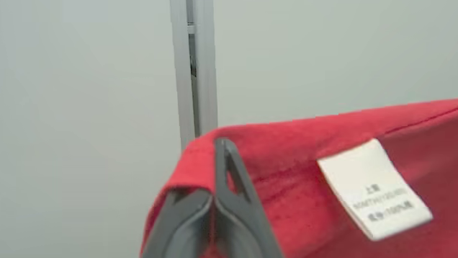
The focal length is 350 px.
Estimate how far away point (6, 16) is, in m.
0.539
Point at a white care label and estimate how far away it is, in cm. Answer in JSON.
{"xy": [384, 205], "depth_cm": 11.3}
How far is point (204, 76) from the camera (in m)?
0.677
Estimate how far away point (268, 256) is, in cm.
6.7
